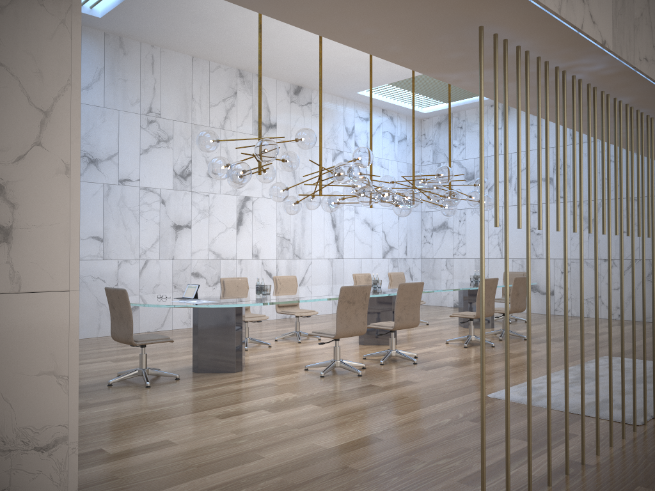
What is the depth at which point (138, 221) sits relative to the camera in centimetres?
968

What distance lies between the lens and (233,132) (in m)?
11.1

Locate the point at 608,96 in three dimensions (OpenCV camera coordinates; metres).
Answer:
(1.96, -1.04, 3.96)

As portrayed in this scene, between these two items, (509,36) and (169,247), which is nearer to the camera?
(509,36)

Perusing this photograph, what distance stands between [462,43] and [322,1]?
937mm

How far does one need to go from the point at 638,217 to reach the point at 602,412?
1.65m

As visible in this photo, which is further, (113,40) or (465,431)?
(113,40)

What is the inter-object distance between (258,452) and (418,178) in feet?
22.1

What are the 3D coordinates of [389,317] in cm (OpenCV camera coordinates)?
(91, 106, 835)

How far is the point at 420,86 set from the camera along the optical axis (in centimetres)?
1265

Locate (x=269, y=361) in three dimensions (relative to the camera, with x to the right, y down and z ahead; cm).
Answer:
(-72, 145, 708)

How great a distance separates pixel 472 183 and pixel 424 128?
217 centimetres

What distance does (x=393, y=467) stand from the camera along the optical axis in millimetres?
3534

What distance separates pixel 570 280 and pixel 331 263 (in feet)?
17.3

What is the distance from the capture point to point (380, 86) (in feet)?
41.8

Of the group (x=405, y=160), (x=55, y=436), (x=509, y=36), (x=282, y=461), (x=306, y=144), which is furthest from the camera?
(x=405, y=160)

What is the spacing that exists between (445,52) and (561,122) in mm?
2207

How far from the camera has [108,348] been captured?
26.6ft

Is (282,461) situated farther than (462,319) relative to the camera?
No

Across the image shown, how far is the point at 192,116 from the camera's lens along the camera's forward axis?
411 inches

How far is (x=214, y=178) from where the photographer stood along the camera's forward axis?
665cm

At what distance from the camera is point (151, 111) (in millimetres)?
9879

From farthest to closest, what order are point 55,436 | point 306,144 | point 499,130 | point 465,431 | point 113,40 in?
point 499,130, point 113,40, point 306,144, point 465,431, point 55,436
